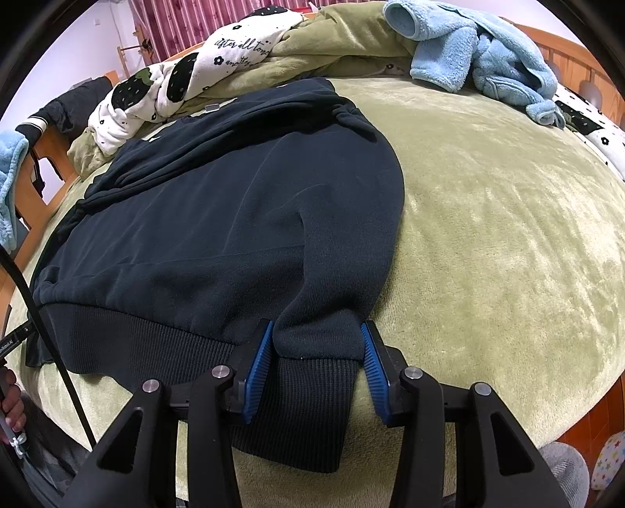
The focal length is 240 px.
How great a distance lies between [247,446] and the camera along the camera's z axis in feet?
0.27

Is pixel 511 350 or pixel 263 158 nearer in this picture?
pixel 511 350

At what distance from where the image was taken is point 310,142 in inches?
9.00

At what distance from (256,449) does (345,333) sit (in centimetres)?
7.0

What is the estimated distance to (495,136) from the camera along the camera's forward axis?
219 millimetres

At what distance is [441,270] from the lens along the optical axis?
0.12m

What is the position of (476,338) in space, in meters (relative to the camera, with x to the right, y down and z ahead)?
(0.080, 0.037, 0.098)

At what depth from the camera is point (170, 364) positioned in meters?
0.10

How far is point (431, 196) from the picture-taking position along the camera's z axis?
16.1 centimetres

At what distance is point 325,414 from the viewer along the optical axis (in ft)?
0.29

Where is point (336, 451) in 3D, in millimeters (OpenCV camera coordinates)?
(8, 78, 79)

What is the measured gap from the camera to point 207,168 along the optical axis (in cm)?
24.0

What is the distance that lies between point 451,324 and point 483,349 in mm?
23

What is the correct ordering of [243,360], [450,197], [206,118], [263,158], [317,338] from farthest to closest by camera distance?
[206,118]
[263,158]
[450,197]
[317,338]
[243,360]

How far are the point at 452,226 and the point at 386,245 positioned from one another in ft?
0.18

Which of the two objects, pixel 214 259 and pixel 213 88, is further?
pixel 213 88

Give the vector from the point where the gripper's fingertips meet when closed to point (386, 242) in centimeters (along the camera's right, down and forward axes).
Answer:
(3.8, -5.0, 0.3)

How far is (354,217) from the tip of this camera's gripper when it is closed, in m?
0.07

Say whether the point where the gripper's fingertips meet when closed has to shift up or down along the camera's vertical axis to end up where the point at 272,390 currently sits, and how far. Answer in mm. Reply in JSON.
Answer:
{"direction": "down", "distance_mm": 18}

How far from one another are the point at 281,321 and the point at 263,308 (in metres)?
0.02

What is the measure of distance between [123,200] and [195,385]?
33.1 cm

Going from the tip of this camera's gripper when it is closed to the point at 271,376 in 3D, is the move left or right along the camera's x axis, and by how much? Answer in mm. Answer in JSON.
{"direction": "left", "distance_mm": 22}

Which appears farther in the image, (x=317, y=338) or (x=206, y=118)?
(x=206, y=118)

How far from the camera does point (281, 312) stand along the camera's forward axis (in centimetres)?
11.7

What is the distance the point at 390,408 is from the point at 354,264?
7.0cm

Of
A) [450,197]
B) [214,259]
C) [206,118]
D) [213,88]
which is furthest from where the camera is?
[213,88]

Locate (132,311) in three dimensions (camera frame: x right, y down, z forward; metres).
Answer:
(-0.112, 0.028, 0.112)
